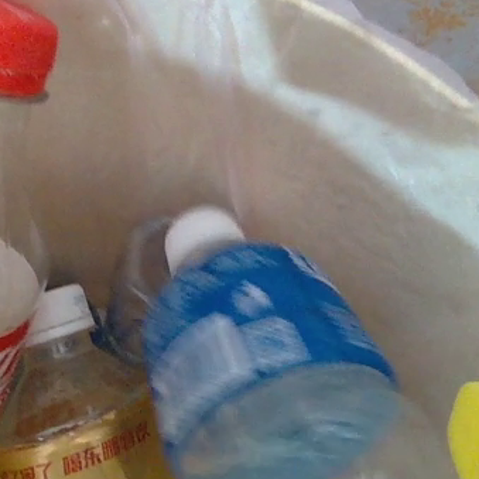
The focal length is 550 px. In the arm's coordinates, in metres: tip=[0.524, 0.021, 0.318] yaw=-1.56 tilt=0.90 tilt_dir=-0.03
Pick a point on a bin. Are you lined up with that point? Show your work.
Bin: at (353, 108)
Spot straight below the gripper: (160, 433)
Error right in the picture ≈ 0.047 m
Error up in the picture ≈ 0.074 m
Picture right, in the arm's axes = (cos(yaw), sin(yaw)) = (cos(-1.56), sin(-1.56)) = (0.011, -1.000)
Picture up, in the arm's axes = (-sin(yaw), cos(yaw)) = (1.000, 0.011)
Move = error right · picture right + error up · picture up = 0.047 · (0.011, -1.000) + 0.074 · (1.000, 0.011) = (0.075, -0.046) m
New position = tip + move = (0.524, 0.021) + (0.075, -0.046) = (0.599, -0.025) m
Length of the move = √(0.075² + (-0.046)²) = 0.088 m
Lined up (within 0.02 m)? 0.088 ≥ 0.02, so no
